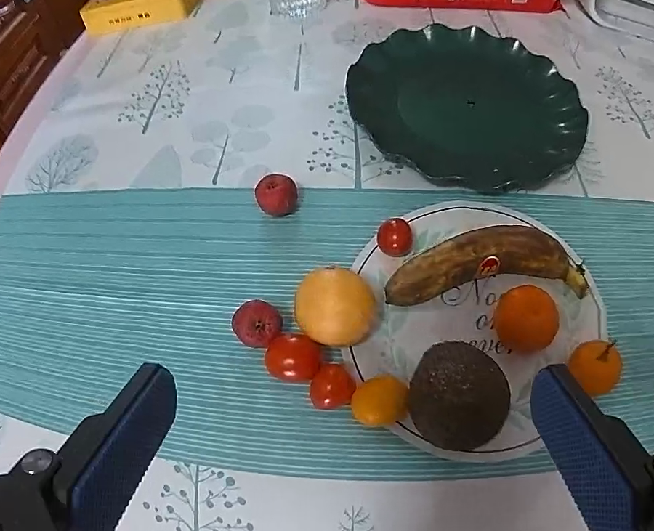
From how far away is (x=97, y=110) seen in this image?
1.514 feet

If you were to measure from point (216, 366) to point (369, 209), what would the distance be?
0.563ft

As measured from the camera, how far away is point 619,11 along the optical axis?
469 millimetres

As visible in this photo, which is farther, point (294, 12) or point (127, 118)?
point (294, 12)

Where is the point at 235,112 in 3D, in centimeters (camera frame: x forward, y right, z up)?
(43.2, -9.5, 15.5)

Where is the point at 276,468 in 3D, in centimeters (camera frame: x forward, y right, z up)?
(26.8, -3.4, -13.1)

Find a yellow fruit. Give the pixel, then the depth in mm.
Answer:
(335, 305), 271 mm

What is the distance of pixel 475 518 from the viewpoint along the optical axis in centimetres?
24.0

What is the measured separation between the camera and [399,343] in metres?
0.302

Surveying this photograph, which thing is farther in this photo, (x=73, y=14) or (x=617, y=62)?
(x=73, y=14)

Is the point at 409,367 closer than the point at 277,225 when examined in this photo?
Yes

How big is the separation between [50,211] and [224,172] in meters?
0.192

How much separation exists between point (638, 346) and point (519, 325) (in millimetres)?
118

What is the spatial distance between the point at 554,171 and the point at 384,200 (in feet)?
0.485

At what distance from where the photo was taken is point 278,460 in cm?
27.0

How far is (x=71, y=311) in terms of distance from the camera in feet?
1.096

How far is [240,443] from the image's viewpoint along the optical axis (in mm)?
277

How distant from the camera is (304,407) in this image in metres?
0.287
